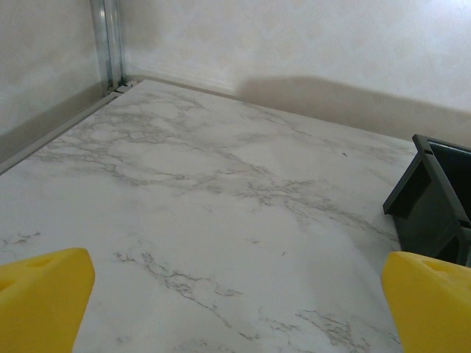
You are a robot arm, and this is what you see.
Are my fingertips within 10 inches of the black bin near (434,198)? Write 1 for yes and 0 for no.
1
